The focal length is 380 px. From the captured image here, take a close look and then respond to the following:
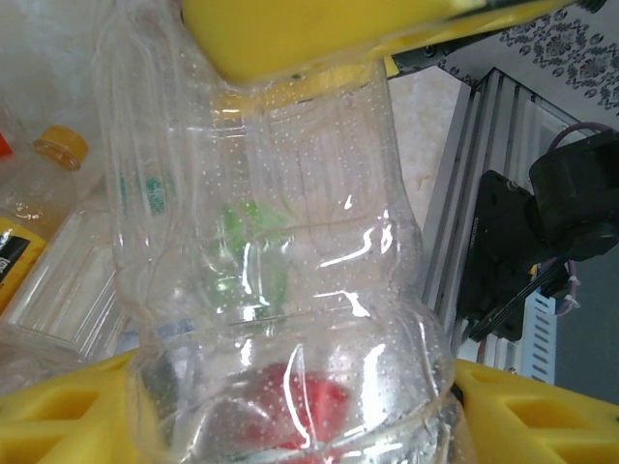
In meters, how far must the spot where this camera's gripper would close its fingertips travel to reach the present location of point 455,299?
0.321

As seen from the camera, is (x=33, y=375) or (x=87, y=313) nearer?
(x=33, y=375)

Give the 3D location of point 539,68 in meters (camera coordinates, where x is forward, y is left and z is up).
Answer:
(0.549, -0.344, 0.244)

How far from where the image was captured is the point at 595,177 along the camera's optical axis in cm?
29.2

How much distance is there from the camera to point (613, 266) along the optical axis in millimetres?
471

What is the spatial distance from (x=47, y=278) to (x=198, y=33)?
225 mm

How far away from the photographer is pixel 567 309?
0.414 m

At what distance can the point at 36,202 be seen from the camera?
238mm

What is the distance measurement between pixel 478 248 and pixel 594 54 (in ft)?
1.149

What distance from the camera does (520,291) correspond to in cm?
38.5

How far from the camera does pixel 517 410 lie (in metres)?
0.067

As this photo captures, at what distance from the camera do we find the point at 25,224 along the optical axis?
0.225m

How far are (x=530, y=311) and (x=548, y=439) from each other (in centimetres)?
40.1

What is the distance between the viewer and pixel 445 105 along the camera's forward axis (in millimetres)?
496

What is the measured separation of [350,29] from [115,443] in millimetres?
78

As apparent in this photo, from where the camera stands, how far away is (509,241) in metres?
0.378

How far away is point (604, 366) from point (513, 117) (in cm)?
33.9

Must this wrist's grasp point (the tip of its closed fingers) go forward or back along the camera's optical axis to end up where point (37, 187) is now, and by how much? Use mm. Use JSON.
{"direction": "forward", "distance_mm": 150}

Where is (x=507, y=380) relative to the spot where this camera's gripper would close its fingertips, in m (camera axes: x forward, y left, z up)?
(-0.017, -0.041, 0.005)

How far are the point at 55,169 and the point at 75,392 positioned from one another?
0.240m

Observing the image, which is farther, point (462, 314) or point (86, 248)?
point (462, 314)

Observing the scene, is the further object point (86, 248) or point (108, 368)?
point (86, 248)

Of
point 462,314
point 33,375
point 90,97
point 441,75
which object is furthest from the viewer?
point 441,75

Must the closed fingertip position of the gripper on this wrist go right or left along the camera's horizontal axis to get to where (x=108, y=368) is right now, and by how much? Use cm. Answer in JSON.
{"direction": "left", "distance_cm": 4.2}

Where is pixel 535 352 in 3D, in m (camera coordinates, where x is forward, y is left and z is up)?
(0.378, -0.233, -0.118)

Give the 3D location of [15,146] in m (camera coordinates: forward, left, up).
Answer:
(0.256, 0.195, 0.060)

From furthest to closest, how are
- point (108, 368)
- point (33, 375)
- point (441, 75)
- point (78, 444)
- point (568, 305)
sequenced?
1. point (441, 75)
2. point (568, 305)
3. point (33, 375)
4. point (108, 368)
5. point (78, 444)
